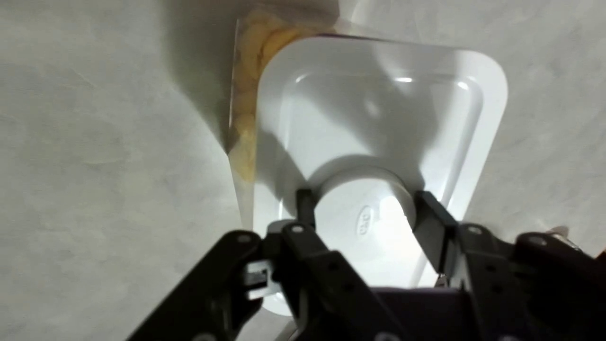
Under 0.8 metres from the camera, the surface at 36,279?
yes

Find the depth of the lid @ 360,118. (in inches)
approximately 6.0 inches

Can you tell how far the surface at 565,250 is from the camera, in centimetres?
approximately 11.2 centimetres

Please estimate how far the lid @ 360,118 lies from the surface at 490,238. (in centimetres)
approximately 6.9 centimetres

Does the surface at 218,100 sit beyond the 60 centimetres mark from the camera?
no

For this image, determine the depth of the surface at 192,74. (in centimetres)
approximately 28.1 centimetres

